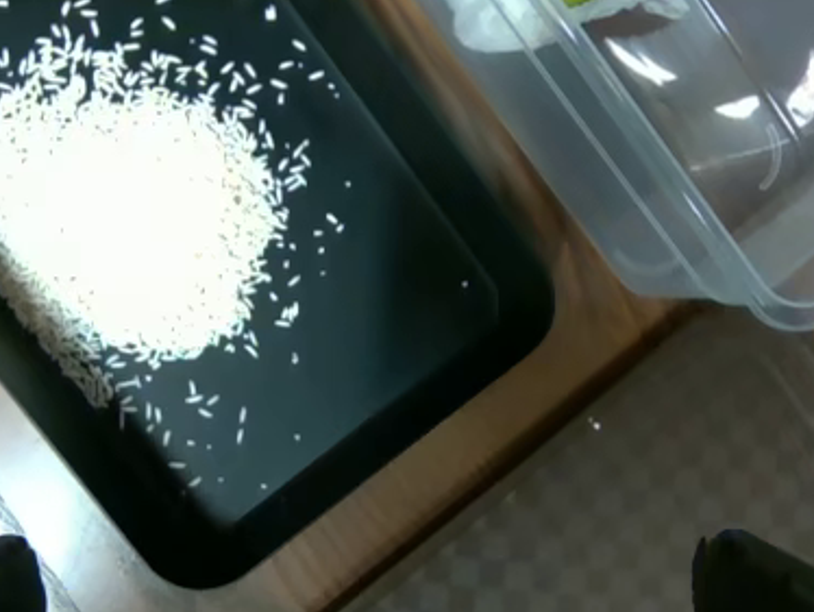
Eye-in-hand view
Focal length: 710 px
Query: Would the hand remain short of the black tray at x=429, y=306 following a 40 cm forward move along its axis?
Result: No.
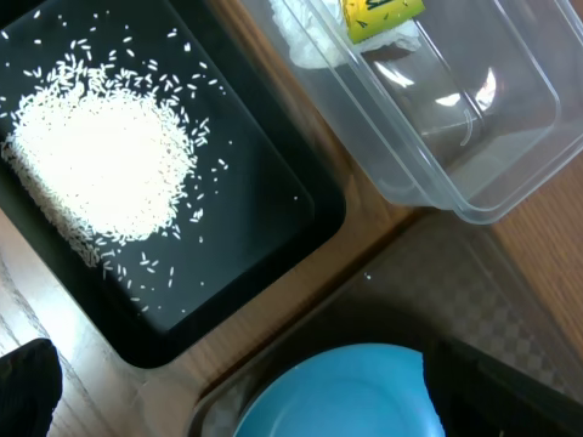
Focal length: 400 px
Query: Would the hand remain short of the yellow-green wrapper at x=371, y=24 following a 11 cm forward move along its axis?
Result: Yes.
